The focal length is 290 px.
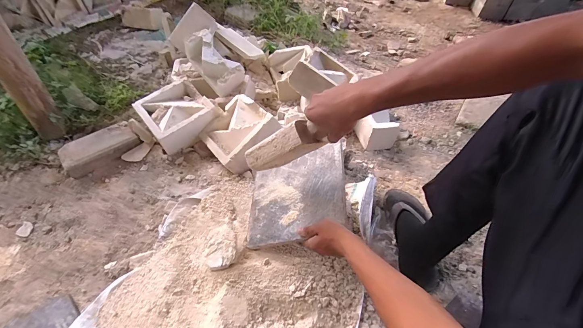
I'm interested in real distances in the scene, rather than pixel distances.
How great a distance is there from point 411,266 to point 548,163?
367mm

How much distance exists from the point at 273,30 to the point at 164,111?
2.623 ft

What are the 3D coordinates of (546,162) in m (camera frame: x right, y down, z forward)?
(0.377, -0.003, 0.429)

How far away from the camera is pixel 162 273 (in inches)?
25.05

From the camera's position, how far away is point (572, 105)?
0.39 metres

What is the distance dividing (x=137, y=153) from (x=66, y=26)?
3.732ft

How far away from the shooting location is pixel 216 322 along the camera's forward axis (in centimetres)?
55.2

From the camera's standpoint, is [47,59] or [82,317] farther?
[47,59]

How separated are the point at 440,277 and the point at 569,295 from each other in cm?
37.3

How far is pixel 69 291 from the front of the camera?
2.174 feet

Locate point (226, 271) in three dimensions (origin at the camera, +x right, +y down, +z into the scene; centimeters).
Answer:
(-13.7, 22.6, 61.0)

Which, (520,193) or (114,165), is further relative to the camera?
(114,165)

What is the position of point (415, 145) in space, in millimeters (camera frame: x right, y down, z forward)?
(418, -63, 976)

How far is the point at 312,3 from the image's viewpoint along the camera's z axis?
2.33 metres

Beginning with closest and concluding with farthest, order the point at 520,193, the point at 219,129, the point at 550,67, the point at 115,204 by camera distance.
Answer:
1. the point at 550,67
2. the point at 520,193
3. the point at 115,204
4. the point at 219,129

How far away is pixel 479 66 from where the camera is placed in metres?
0.33

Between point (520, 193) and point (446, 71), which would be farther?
point (520, 193)

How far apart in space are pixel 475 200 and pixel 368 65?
3.915ft

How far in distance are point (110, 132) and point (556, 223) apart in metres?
1.08

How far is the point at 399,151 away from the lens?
0.96 meters

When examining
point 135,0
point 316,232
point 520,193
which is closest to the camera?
point 520,193

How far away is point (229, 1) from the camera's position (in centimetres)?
164.8

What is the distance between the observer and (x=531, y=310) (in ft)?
1.16
